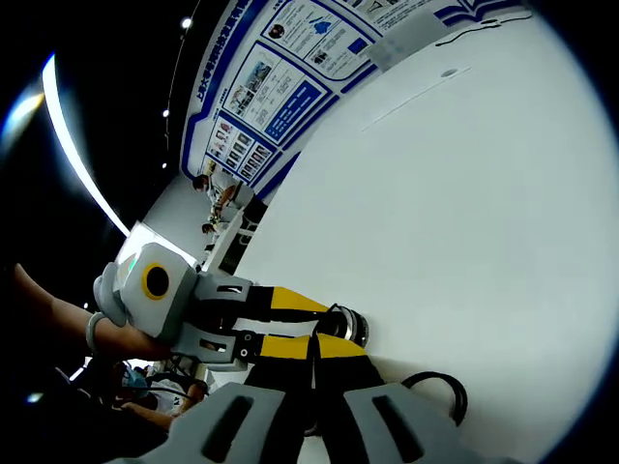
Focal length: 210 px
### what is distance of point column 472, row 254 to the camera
Maybe 10.3 centimetres.

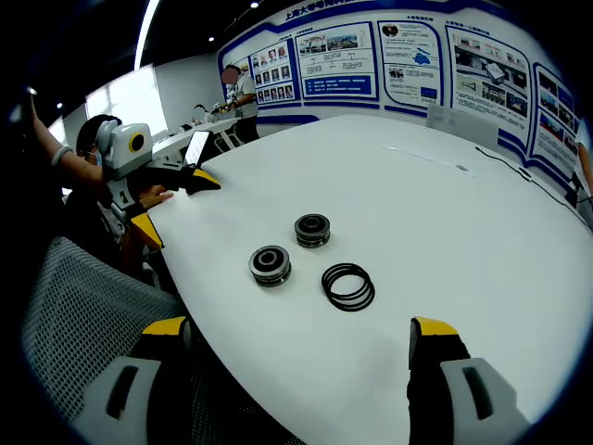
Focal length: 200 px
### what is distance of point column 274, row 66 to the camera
Maybe 231.8 centimetres.

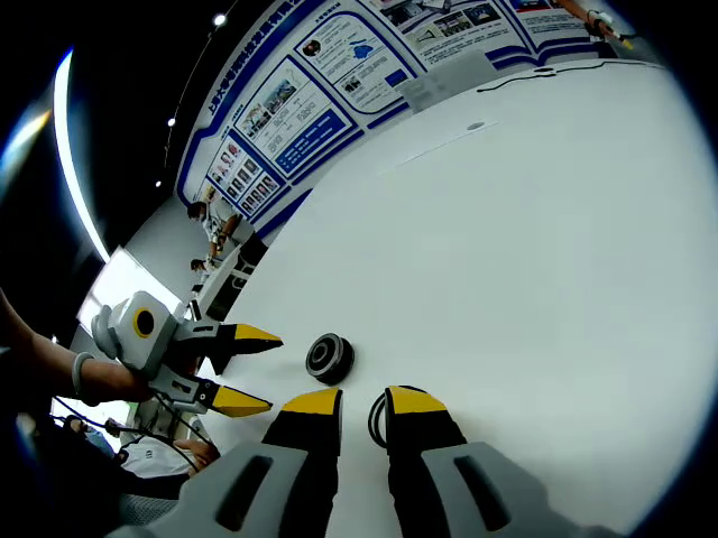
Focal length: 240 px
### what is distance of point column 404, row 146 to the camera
Maybe 54.6 centimetres.

